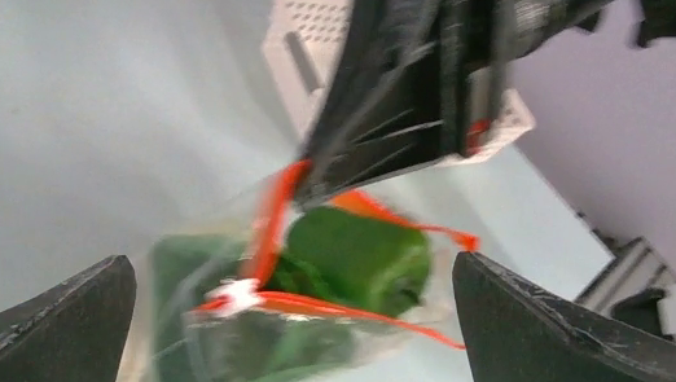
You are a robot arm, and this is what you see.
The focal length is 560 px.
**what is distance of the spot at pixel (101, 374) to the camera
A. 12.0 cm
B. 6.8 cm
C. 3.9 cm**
A.

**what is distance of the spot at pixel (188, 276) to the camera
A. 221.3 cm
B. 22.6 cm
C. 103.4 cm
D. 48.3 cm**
B.

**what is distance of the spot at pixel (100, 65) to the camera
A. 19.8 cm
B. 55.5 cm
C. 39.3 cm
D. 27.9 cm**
B.

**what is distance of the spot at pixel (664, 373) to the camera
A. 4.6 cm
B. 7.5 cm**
B.

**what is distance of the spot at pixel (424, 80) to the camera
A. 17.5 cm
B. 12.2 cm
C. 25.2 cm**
C.

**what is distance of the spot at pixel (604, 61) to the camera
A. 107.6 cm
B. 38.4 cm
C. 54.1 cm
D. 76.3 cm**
D.

